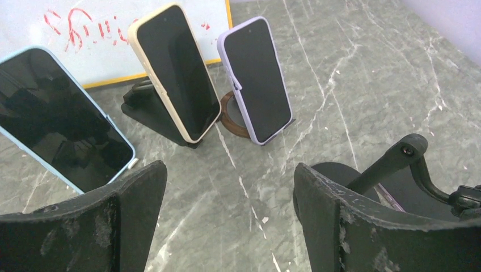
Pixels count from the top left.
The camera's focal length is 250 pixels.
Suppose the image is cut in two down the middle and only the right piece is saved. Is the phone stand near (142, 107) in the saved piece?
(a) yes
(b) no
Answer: (b) no
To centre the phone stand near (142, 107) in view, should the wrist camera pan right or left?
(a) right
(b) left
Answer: (b) left
